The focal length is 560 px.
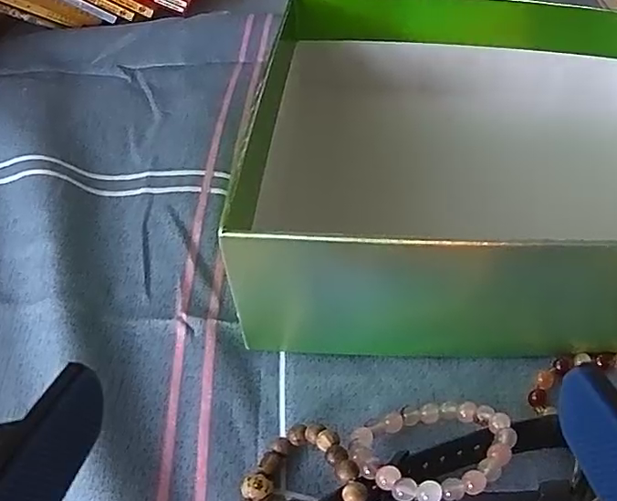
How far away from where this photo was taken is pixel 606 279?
181 mm

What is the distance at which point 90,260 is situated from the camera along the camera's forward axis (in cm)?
27.4

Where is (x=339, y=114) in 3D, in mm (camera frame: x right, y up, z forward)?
(20, 85, 346)

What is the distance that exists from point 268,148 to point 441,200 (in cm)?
9.8

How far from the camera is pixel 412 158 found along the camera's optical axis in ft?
1.03

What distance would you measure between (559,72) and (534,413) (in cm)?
23.2

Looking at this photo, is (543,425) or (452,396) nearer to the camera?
(543,425)

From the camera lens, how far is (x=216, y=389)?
226 mm

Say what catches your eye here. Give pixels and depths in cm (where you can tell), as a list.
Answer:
- pink bead bracelet (444,450)
- green box (530,299): 19.3 cm
- blue striped cloth (37,267): 26.8 cm

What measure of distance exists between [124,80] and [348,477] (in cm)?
33.2

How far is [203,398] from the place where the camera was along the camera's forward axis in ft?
0.73

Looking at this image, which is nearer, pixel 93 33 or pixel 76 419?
pixel 76 419

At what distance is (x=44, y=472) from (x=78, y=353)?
0.529ft

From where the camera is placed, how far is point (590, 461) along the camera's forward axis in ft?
0.30

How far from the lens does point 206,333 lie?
0.24 metres

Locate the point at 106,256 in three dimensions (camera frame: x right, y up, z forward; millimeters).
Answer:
(-105, -4, 279)

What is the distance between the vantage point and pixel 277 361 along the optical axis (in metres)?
0.23

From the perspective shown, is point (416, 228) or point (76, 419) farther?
point (416, 228)
